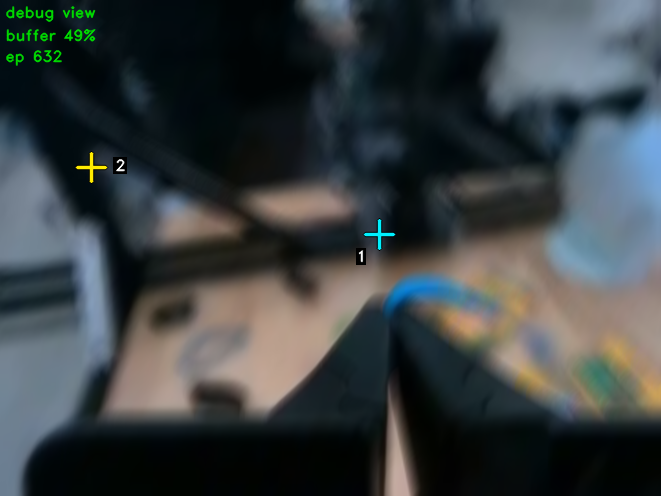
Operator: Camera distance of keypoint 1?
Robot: 22.5 in
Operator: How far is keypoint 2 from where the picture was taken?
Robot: 18.8 in
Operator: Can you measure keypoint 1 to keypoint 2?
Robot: 13.1 in
